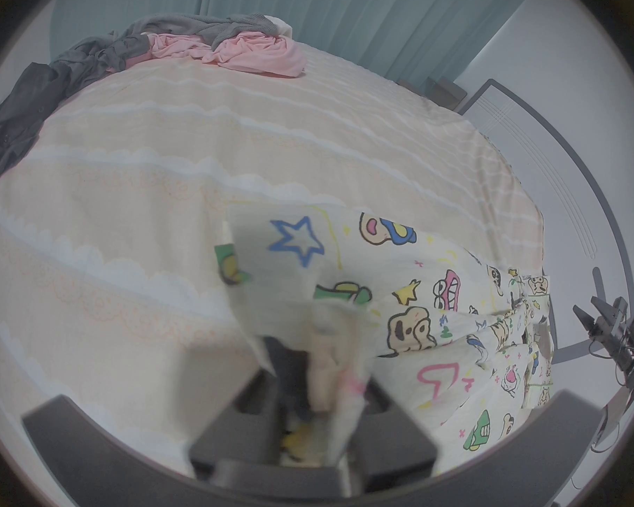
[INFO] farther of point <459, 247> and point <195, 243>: point <459, 247>
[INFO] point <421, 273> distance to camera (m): 0.12
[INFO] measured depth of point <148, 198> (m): 0.08
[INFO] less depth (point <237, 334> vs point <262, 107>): point <237, 334>
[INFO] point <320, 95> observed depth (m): 0.22
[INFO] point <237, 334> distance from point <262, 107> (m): 0.21
